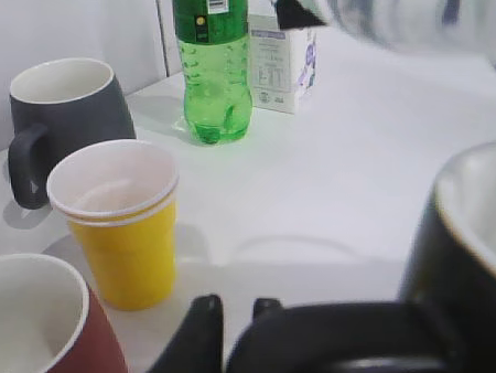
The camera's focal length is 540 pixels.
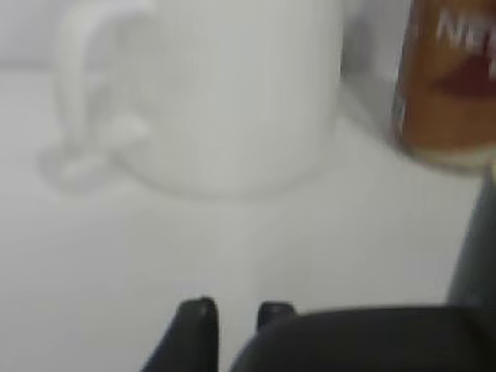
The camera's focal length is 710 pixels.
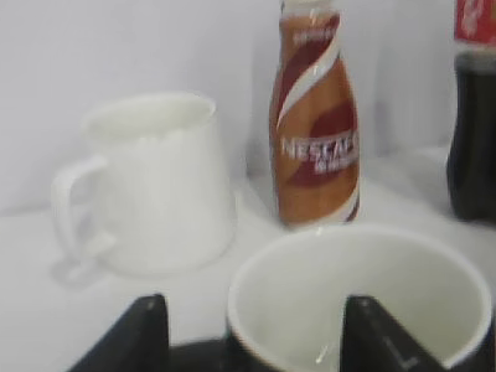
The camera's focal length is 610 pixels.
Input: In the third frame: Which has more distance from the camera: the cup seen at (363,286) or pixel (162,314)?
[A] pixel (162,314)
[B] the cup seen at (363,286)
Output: B
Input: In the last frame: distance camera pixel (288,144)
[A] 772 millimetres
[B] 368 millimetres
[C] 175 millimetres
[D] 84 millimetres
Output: B
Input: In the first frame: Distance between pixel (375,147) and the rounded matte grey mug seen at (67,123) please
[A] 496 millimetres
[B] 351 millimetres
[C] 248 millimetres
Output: C
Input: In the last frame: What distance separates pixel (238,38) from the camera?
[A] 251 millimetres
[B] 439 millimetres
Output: B
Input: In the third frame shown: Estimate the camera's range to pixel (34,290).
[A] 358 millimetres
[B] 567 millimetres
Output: A
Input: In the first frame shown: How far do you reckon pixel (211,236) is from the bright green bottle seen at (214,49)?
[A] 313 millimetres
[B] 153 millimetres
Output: B
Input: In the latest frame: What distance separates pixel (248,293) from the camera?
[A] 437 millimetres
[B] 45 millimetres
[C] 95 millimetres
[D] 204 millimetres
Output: D
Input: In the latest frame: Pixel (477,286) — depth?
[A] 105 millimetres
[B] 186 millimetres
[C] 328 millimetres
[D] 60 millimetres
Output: B
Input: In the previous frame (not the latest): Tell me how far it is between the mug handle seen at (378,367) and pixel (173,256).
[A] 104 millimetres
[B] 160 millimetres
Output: B
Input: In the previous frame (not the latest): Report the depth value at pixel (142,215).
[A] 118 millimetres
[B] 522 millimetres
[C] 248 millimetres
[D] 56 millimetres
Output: C
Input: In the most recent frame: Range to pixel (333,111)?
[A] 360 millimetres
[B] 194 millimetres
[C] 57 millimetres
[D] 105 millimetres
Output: A
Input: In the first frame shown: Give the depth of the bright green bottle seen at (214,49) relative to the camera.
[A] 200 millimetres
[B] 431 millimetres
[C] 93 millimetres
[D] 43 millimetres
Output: B
